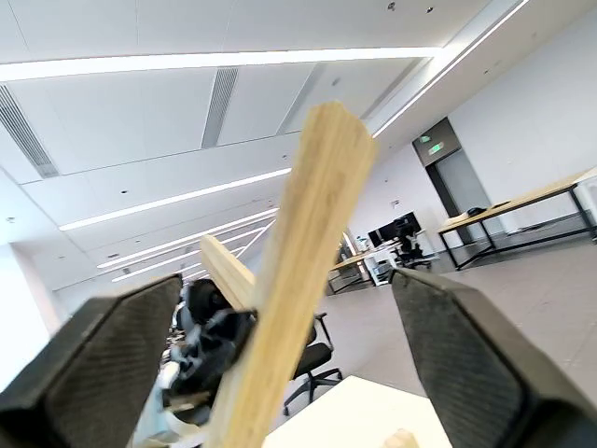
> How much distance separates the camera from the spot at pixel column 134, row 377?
It's roughly 6.9 centimetres from the lens.
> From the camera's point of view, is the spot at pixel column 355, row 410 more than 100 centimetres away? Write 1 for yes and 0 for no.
0
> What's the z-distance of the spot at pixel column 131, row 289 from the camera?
7.7 centimetres, roughly.
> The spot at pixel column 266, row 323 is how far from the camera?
About 14.1 centimetres.
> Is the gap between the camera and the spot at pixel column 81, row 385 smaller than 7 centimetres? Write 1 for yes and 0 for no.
1
